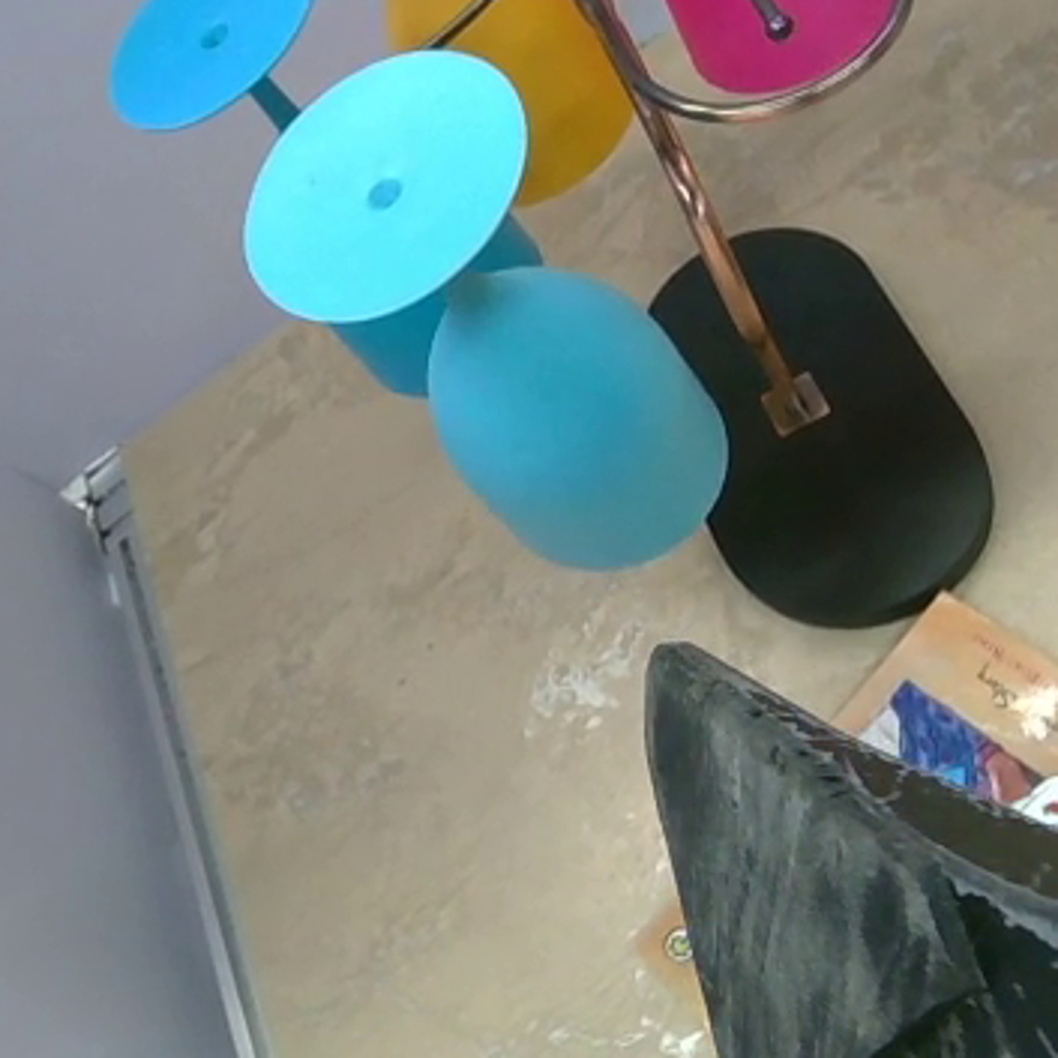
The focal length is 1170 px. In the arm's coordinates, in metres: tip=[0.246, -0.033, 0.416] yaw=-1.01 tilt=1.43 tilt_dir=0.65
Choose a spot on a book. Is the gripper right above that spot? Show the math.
Book: pixel (960, 702)
Where the gripper would land: (895, 1026)
Offset right in the image: about 0.054 m
Offset up in the image: about 0.114 m
Image right, in the arm's axes = (cos(yaw), sin(yaw)) = (cos(-1.01), sin(-1.01)) = (0.532, -0.847)
Image up, in the arm's axes = (-sin(yaw), cos(yaw)) = (0.847, 0.532)
Move = offset right * image right + offset up * image up = 0.054 * (0.532, -0.847) + 0.114 * (0.847, 0.532) = (0.125, 0.015) m
Target = tip + move = (0.246, -0.033) + (0.125, 0.015) = (0.371, -0.018) m
Distance to move = sqrt(0.125^2 + 0.015^2) = 0.126 m
Lined up (within 0.02 m)? 0.126 >= 0.02, so no
